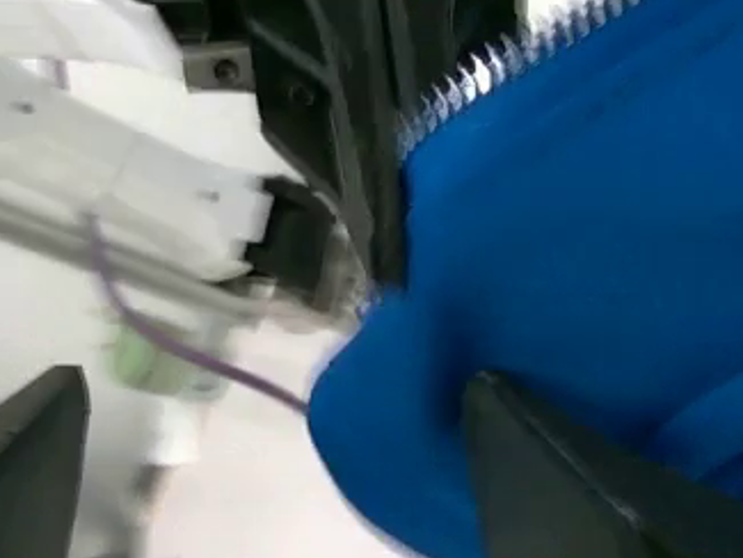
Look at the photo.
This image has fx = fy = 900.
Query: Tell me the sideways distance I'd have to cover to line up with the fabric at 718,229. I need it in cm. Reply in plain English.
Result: 5.9 centimeters to the right or so.
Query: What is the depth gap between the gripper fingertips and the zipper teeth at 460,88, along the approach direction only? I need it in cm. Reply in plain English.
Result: Approximately 1.6 centimeters.
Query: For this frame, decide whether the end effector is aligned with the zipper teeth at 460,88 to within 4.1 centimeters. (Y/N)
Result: N.
